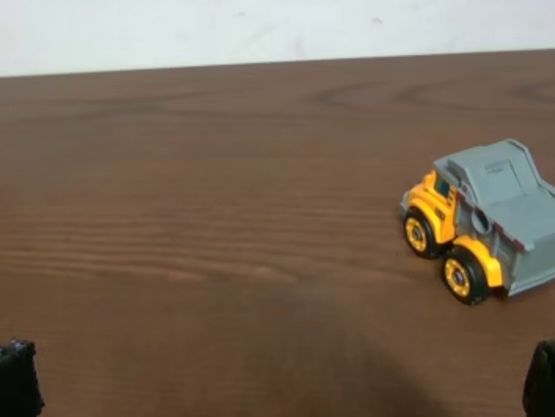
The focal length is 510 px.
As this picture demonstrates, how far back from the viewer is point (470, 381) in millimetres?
264

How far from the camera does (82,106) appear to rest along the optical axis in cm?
56.8

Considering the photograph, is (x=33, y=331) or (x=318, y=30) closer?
(x=33, y=331)

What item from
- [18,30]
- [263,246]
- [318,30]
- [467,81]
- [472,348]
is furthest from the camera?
[18,30]

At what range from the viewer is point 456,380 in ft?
0.870

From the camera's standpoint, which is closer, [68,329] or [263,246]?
[68,329]

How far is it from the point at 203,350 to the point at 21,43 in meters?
0.520

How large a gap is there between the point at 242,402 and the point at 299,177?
0.658 ft

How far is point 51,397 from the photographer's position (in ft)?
0.916

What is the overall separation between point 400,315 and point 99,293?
192 millimetres

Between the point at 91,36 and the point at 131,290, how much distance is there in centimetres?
40.1

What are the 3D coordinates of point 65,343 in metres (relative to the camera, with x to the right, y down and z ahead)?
(-0.127, 0.081, 0.307)

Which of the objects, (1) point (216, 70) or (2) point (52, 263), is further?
(1) point (216, 70)

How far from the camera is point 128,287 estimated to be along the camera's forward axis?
339 millimetres

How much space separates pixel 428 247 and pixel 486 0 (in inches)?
13.77

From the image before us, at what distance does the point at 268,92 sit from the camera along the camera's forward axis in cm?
54.6

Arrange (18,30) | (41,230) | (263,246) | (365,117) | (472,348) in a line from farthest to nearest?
(18,30)
(365,117)
(41,230)
(263,246)
(472,348)

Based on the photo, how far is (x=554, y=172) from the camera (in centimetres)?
39.1

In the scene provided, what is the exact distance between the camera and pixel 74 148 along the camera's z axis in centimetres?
49.1

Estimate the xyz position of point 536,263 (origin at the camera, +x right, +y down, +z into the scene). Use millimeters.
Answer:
(137, 29, 271)

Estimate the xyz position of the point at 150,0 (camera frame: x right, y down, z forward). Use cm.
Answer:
(-14.6, -23.8, 57.4)

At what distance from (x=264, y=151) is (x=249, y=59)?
203 mm

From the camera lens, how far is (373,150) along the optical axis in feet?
1.438
